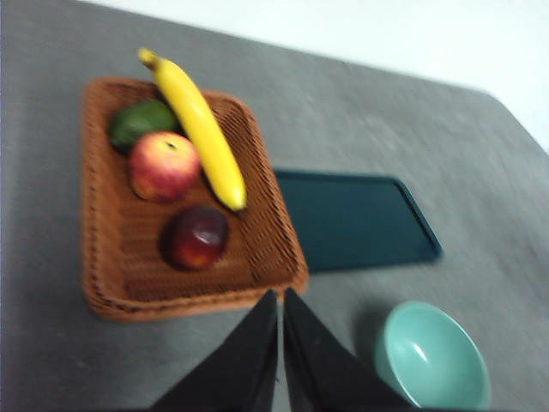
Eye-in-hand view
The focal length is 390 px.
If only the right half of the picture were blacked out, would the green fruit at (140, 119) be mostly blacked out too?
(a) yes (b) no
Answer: b
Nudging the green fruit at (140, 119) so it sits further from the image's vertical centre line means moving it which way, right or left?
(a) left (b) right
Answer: a
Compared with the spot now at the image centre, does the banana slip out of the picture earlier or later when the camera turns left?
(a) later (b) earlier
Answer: a
